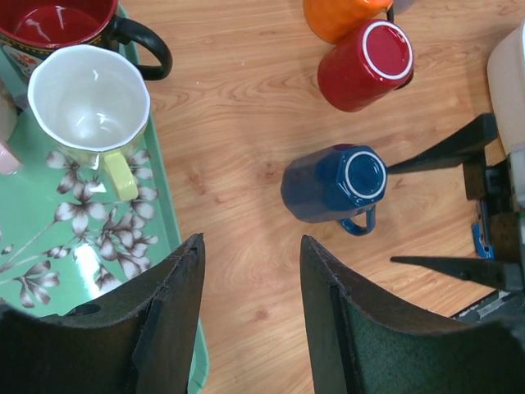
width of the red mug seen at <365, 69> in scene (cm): 8.1
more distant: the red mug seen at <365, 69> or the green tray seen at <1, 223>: red mug
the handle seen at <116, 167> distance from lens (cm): 27.5
